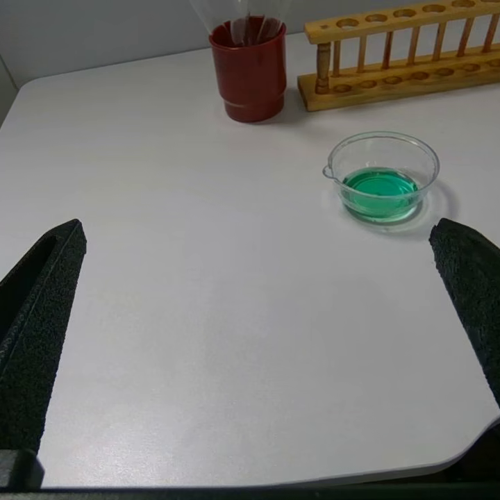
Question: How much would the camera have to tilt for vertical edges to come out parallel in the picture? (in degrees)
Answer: 48

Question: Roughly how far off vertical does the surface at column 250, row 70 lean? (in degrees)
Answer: 3

